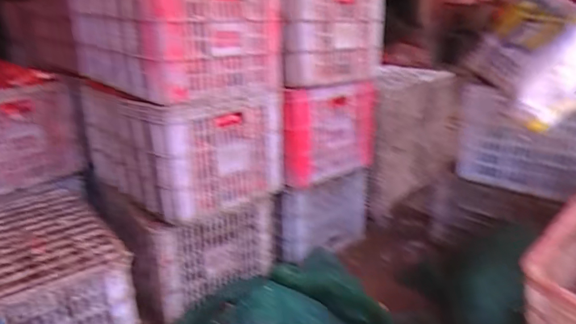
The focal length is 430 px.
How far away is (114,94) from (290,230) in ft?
2.098

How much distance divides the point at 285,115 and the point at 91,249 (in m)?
0.571

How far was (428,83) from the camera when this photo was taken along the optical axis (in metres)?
1.776

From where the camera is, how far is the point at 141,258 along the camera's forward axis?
1067 mm

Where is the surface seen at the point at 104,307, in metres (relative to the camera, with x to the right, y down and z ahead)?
(-0.373, 0.296, 0.882)

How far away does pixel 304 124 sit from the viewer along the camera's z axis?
1.204 meters

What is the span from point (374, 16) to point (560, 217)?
26.31 inches

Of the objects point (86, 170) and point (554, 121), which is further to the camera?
point (86, 170)

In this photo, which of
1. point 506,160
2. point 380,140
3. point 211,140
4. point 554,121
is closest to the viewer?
point 211,140

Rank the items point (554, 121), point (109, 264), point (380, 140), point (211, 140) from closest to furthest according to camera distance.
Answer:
1. point (109, 264)
2. point (211, 140)
3. point (554, 121)
4. point (380, 140)

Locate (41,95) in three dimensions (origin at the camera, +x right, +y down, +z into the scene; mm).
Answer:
(-649, -176, 1141)

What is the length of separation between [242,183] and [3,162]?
629mm

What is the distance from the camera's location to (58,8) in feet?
3.871

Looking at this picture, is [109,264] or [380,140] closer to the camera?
[109,264]

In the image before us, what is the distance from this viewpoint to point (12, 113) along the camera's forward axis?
1.083 metres

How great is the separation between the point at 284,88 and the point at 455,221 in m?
0.756

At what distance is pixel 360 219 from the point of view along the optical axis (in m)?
1.387

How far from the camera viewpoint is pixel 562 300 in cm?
79.5

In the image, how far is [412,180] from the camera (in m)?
1.953

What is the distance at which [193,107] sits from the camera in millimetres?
909

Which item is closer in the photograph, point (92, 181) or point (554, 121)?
point (554, 121)

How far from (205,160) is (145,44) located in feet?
0.924

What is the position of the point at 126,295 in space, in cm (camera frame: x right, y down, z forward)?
(-34.5, 28.5, 92.3)
